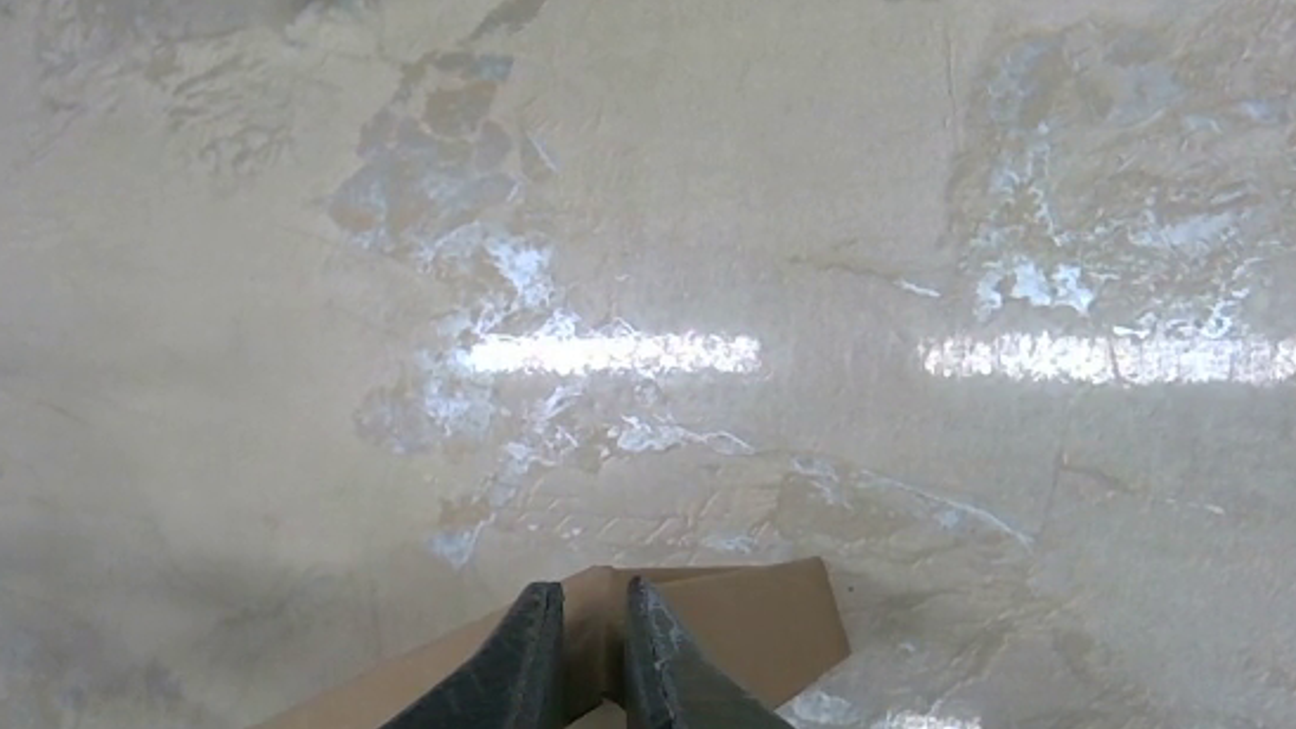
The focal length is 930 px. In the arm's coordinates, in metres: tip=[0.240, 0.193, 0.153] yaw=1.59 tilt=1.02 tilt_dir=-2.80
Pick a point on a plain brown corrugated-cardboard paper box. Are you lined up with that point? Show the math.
Plain brown corrugated-cardboard paper box: at (765, 621)
Going straight down, the gripper lands at: (724, 590)
Error right in the picture ~ 0.003 m
Error up in the picture ~ -0.008 m
Picture right, in the arm's axes = (cos(yaw), sin(yaw)) = (cos(1.59), sin(1.59)) = (-0.019, 1.000)
Picture up, in the arm's axes = (-sin(yaw), cos(yaw)) = (-1.000, -0.019)
Move = error right * picture right + error up * picture up = 0.003 * (-0.019, 1.000) + (-0.008) * (-1.000, -0.019) = (0.008, 0.003) m
Target = tip + move = (0.240, 0.193) + (0.008, 0.003) = (0.248, 0.196) m
Length of the move = sqrt(0.008**2 + 0.003**2) = 0.009 m
Lined up (within 0.02 m)? 0.009 < 0.02, so yes
